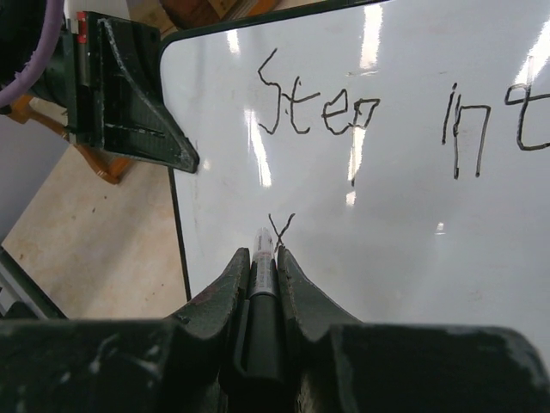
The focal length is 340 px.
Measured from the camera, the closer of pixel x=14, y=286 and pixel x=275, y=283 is pixel x=275, y=283.
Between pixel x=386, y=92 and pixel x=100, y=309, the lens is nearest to pixel x=386, y=92.
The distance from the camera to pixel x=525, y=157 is 16.5 centimeters.
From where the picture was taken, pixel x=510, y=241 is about 17.7 centimeters away.
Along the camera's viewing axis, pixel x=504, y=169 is 17.0 centimeters out.
